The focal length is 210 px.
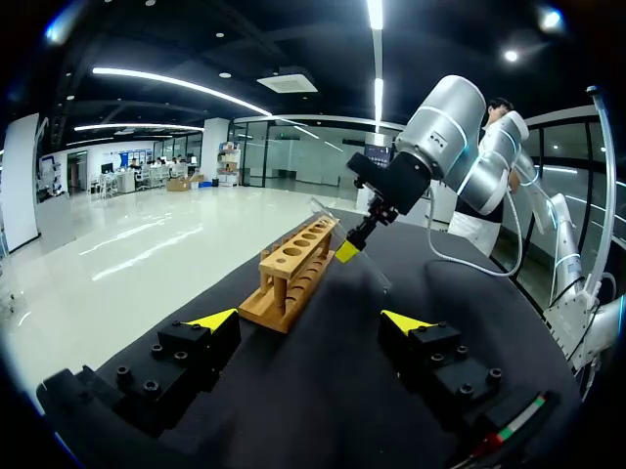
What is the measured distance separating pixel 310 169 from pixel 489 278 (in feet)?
19.235

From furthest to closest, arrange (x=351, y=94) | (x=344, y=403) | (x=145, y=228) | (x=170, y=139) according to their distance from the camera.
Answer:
(x=170, y=139)
(x=351, y=94)
(x=145, y=228)
(x=344, y=403)

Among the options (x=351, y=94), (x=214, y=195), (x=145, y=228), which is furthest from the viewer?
(x=214, y=195)

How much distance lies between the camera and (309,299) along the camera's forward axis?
0.299 m

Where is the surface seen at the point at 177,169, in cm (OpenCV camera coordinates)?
(-453.4, -223.6, 528.4)

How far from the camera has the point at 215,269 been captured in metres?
1.852

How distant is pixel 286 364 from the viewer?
0.596ft

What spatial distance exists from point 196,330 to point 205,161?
7.096m

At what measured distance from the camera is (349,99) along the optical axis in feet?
12.514

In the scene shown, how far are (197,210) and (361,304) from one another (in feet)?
13.571

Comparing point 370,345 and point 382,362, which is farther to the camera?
point 370,345

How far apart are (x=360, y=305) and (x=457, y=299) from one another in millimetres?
203

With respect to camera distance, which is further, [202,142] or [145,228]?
[202,142]

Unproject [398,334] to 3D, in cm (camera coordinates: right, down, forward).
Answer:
(3.6, 4.3, 8.0)

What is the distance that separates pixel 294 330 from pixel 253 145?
6.519 metres

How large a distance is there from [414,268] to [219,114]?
6.780 metres

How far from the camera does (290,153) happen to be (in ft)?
18.784

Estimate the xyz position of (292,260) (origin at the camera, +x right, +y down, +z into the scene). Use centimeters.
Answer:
(-2.8, 2.5, 23.5)

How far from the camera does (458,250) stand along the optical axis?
0.603 metres

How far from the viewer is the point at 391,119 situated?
4537mm

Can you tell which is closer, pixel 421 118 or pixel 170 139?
pixel 421 118

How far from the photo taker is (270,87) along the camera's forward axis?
129.19 inches

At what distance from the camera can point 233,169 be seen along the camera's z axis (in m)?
5.741
